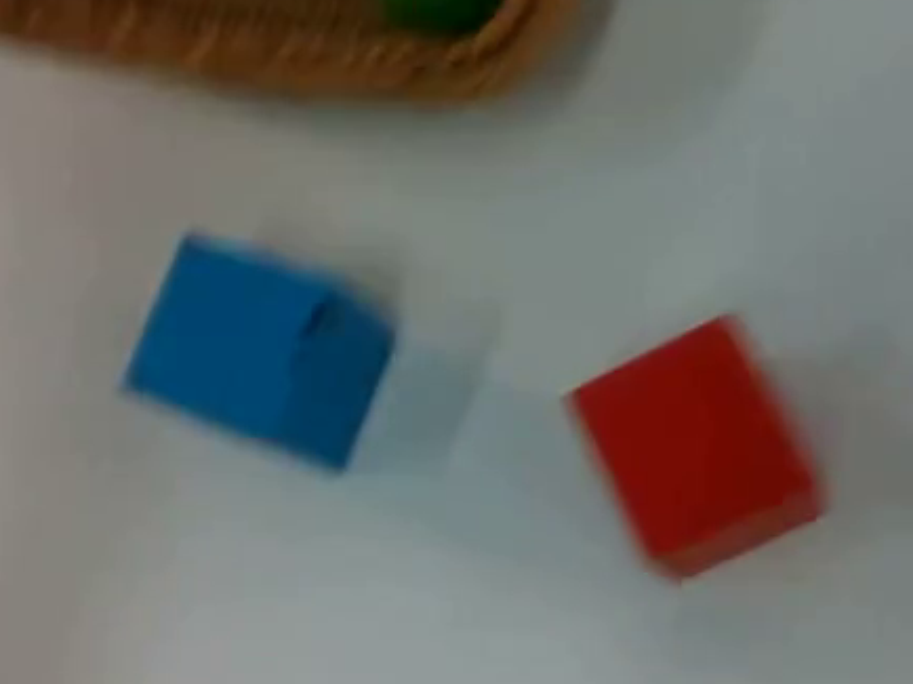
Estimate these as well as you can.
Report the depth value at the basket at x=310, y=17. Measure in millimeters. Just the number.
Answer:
410
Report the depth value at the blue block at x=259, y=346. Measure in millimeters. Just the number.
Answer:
347
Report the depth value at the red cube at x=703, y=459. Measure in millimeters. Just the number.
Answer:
314
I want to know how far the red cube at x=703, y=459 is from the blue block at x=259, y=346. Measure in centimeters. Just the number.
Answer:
12.5
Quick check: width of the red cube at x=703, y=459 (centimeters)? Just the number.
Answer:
4.5
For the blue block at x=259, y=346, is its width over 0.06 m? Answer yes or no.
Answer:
No
